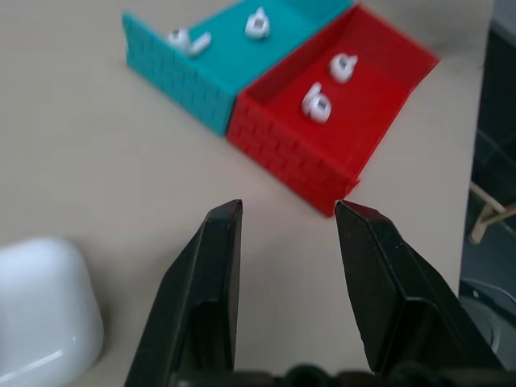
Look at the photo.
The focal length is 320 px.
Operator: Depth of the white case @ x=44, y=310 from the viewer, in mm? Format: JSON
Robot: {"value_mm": 99}
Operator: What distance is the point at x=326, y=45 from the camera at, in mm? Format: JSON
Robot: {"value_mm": 232}
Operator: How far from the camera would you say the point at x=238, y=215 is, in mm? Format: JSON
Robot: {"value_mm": 93}
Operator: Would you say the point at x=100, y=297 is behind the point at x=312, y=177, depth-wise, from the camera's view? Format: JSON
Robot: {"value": false}
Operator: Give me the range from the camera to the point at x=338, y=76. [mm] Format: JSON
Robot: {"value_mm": 226}
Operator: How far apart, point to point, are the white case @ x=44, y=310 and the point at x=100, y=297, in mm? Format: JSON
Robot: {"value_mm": 20}
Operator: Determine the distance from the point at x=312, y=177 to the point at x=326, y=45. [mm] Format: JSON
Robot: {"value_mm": 131}
